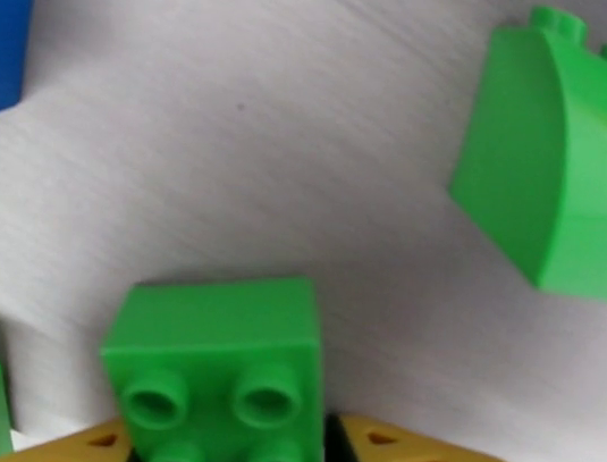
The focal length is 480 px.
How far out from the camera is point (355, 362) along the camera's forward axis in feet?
0.284

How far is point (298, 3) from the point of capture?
6.2cm

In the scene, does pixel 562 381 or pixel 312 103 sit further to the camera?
pixel 562 381

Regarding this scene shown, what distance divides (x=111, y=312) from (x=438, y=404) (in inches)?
2.67

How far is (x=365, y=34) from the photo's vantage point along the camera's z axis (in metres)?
0.064

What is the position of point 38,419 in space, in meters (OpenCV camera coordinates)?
(-0.060, 0.045, 0.092)

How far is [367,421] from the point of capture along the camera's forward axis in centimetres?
8.8

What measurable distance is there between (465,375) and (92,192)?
7.8 cm

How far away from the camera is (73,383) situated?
0.285 ft

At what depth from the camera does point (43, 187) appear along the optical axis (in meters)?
0.070

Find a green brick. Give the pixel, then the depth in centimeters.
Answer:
(213,350), 6.1 centimeters

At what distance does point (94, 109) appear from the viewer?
66 millimetres

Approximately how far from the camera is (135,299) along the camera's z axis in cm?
7.3

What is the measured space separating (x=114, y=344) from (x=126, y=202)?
0.023m

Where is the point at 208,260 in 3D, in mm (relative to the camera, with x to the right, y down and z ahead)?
(-15, 5, 77)

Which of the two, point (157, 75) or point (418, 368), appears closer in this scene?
point (157, 75)

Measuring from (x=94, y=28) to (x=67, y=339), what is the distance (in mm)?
57

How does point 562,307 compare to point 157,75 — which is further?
point 562,307
